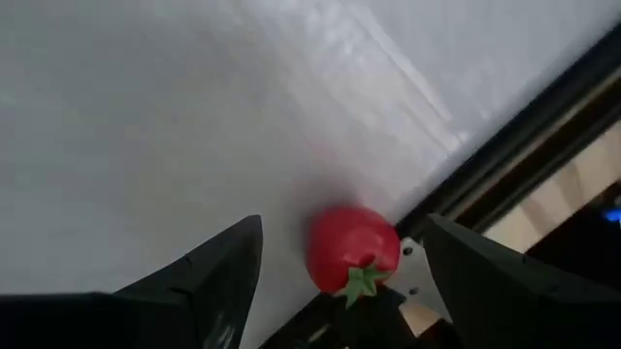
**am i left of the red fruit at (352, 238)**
yes

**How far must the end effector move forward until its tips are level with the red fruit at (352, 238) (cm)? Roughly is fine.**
8

